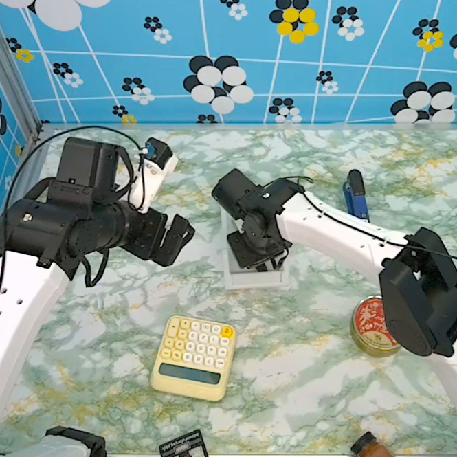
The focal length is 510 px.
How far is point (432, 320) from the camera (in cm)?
58.0
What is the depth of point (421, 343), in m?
0.59
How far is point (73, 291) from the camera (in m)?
0.96
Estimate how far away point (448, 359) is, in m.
0.59
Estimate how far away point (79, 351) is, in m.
0.89
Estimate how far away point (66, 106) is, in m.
1.23
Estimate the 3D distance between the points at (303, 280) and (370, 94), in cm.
48.9
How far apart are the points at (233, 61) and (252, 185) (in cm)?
43.3
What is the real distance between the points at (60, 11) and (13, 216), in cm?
66.8
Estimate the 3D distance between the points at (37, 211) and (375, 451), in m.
0.61
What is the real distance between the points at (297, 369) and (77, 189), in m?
0.53
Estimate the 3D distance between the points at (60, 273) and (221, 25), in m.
0.71
